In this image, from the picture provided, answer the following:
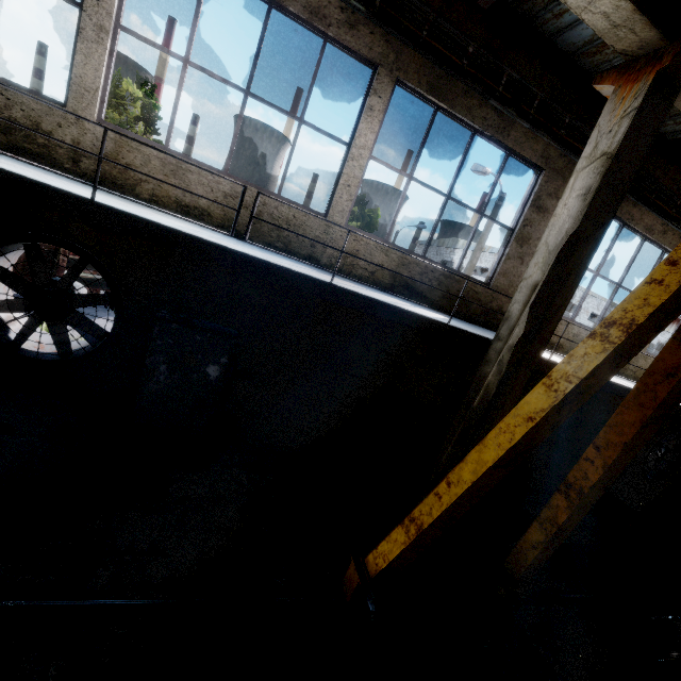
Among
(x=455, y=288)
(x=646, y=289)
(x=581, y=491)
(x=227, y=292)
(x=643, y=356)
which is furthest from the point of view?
(x=643, y=356)

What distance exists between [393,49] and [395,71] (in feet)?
1.03

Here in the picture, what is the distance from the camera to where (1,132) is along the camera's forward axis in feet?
15.6

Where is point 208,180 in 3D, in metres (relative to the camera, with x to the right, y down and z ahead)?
(-2.19, -2.64, 5.62)

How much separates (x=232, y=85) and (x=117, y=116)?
17596 millimetres

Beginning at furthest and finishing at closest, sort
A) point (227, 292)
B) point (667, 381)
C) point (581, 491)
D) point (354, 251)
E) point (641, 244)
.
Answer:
1. point (641, 244)
2. point (354, 251)
3. point (227, 292)
4. point (581, 491)
5. point (667, 381)

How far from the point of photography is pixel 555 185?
292 inches

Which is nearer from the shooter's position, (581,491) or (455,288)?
(581,491)

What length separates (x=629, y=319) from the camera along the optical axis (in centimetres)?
322

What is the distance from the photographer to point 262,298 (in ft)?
21.2

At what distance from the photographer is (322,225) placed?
20.8 feet

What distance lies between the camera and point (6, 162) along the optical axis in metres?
3.84

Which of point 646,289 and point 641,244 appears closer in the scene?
point 646,289

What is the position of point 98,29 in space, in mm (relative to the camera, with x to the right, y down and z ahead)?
(-3346, -4303, 4707)

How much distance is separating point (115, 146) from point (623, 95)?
22.6 ft

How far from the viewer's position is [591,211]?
13.7 feet

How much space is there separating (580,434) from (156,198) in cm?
1245

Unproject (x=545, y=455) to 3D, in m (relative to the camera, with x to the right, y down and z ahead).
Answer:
(6.14, 3.46, 10.20)

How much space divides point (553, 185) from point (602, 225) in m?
3.88

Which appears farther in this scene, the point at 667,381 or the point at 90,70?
the point at 90,70

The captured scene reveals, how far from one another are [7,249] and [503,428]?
7.73 meters

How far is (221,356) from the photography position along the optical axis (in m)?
6.09

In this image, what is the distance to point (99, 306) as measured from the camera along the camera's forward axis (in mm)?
12883
